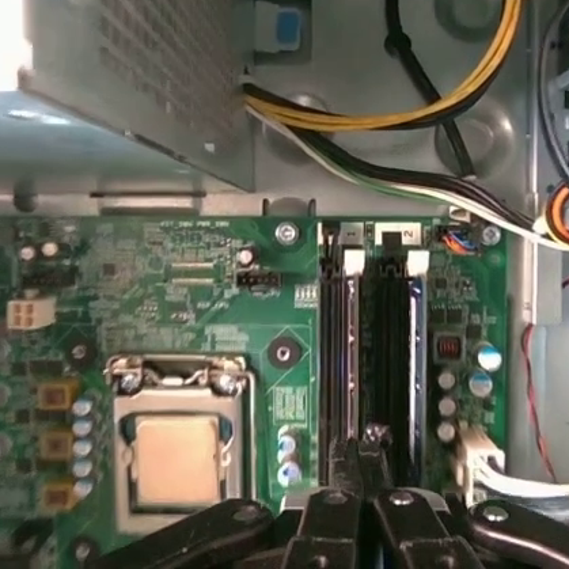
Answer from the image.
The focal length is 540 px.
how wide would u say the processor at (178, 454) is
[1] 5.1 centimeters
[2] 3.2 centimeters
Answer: [2] 3.2 centimeters
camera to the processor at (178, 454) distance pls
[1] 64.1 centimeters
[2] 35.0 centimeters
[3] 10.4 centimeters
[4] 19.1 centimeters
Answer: [4] 19.1 centimeters
